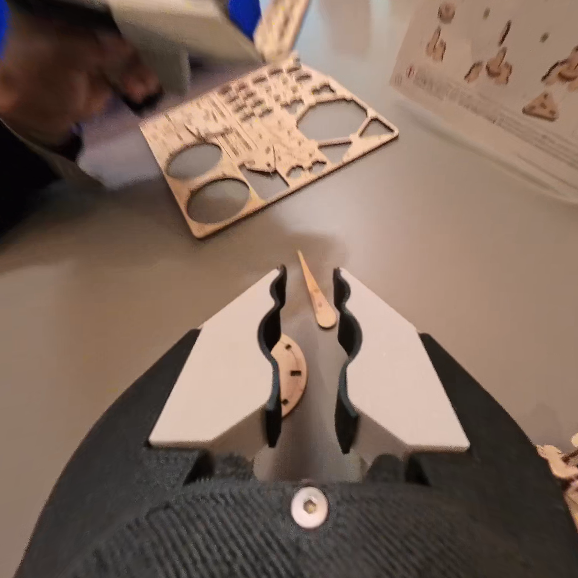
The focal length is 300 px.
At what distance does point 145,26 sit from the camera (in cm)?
14.2

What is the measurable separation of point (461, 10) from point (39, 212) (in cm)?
37.1

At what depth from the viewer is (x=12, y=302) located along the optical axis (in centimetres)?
24.3

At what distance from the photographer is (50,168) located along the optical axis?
0.925 feet

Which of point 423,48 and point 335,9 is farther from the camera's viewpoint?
point 335,9

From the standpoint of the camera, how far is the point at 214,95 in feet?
1.08

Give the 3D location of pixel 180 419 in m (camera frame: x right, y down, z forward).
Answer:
(-0.024, 0.029, 0.069)

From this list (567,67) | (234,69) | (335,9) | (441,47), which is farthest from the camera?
(335,9)

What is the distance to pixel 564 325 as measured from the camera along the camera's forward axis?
0.15 m

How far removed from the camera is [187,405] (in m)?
0.07

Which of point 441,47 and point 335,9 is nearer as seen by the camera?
point 441,47

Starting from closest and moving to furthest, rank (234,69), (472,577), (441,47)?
(472,577)
(441,47)
(234,69)

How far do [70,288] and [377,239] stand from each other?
0.23 metres

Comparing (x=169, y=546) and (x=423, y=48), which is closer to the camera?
(x=169, y=546)

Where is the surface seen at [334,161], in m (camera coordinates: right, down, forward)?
(0.039, -0.105, 0.251)

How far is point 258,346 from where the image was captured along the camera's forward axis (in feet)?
0.29

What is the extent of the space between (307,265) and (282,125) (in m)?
0.15

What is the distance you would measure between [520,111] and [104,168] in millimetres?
347

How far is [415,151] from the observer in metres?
0.24

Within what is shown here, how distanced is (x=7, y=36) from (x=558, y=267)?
346mm

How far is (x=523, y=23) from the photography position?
176 mm

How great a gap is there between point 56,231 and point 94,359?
5.44 inches

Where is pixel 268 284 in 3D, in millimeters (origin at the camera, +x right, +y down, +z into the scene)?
(-7, -1, 118)
